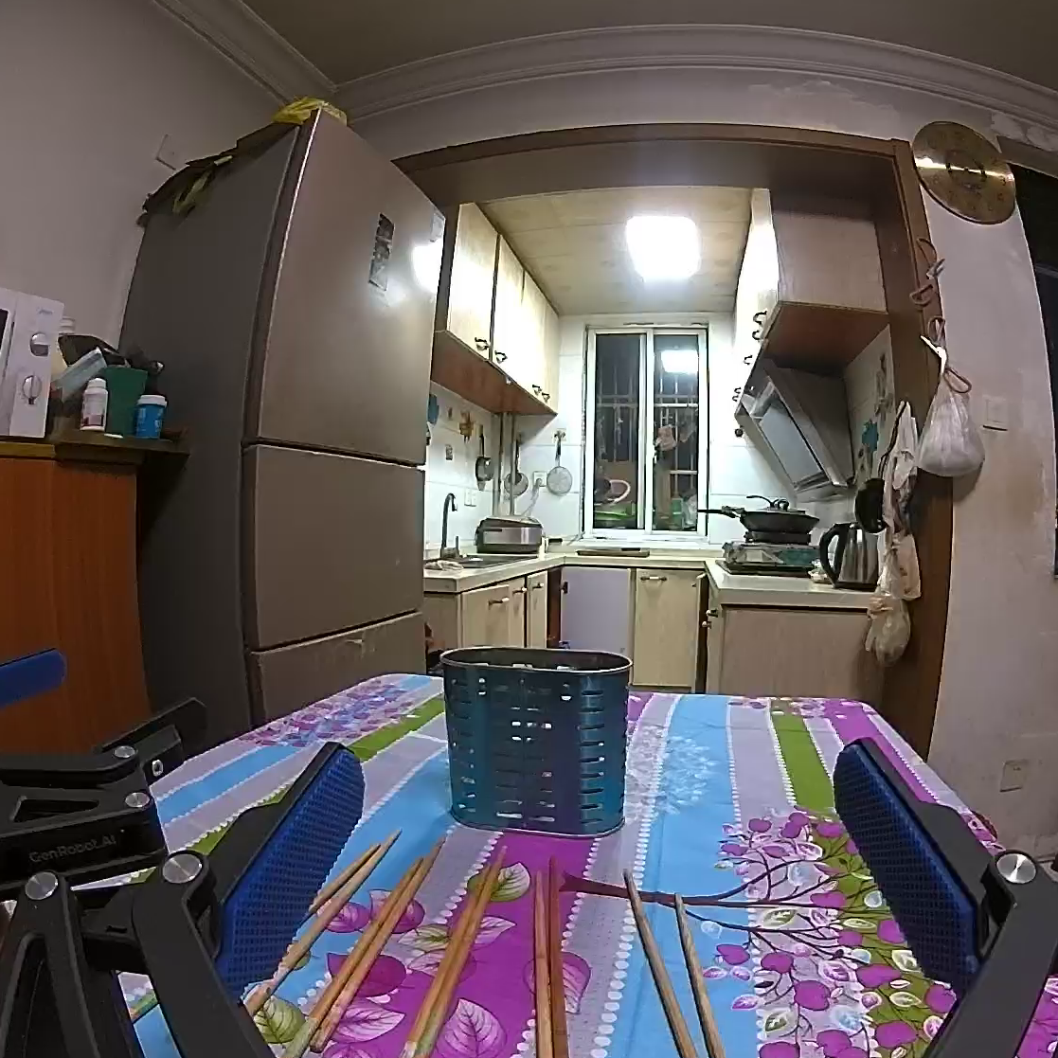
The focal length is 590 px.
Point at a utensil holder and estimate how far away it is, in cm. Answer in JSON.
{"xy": [536, 721], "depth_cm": 42.8}
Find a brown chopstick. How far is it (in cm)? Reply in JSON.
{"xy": [678, 1029], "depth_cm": 21.9}
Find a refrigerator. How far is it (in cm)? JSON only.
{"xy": [283, 289], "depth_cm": 81.8}
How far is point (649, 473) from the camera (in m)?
3.669
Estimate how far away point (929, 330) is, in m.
1.226
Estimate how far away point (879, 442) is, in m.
1.785
